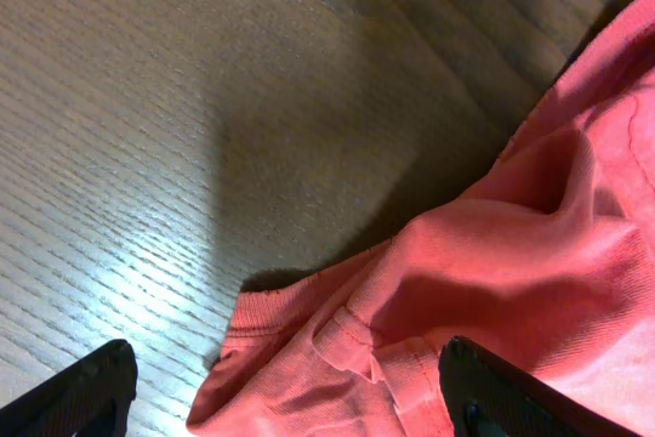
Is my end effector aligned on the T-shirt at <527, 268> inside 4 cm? Nope.
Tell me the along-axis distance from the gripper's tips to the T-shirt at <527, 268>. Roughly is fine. About 5 cm.
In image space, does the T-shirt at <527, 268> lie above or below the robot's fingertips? Above.
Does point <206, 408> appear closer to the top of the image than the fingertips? Nope.
